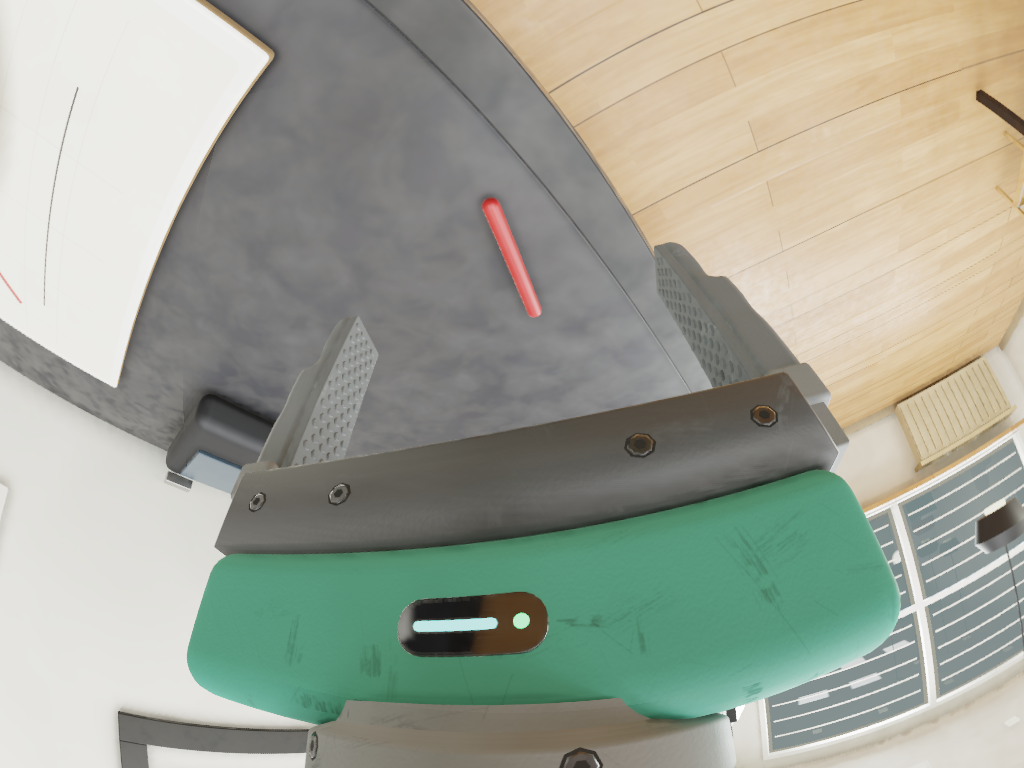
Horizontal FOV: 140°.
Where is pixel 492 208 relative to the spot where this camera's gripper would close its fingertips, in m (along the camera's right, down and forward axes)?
(-0.012, -0.094, 0.129)

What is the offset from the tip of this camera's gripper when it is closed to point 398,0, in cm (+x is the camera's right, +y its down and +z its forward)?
(-6.1, -18.2, 0.7)

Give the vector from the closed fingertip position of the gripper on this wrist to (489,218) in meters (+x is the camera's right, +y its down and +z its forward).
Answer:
(-0.014, -0.089, 0.137)

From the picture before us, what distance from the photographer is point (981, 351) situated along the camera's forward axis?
2.185 metres

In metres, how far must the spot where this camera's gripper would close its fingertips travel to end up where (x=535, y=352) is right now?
0.289

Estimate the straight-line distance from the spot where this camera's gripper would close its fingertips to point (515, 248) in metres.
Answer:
0.180

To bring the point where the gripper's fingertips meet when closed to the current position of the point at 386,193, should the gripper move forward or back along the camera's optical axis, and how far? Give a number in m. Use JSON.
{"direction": "forward", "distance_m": 0.122}

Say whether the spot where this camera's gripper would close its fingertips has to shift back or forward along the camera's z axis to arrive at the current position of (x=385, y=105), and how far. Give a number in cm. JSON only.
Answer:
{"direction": "forward", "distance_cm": 6.6}

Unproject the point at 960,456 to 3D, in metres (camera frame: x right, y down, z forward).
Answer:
(4.077, 0.659, 2.182)

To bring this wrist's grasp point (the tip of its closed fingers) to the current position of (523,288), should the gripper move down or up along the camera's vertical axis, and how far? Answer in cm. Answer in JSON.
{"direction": "up", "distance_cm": 5.0}

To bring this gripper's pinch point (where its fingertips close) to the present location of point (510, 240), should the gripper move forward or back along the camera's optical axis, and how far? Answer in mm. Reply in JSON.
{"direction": "forward", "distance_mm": 156}

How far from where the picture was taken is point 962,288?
1.539 meters

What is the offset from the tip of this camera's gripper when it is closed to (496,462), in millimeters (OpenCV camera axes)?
(0, 43, -85)

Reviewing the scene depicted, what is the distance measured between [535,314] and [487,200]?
4.84 inches

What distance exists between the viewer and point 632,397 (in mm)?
527

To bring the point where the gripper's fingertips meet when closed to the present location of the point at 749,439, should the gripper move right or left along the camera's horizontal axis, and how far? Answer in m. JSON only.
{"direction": "right", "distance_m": 0.037}

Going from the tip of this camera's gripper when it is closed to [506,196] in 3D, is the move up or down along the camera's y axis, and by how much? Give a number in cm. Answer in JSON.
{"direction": "up", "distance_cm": 10.6}

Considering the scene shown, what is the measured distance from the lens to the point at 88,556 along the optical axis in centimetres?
38.5
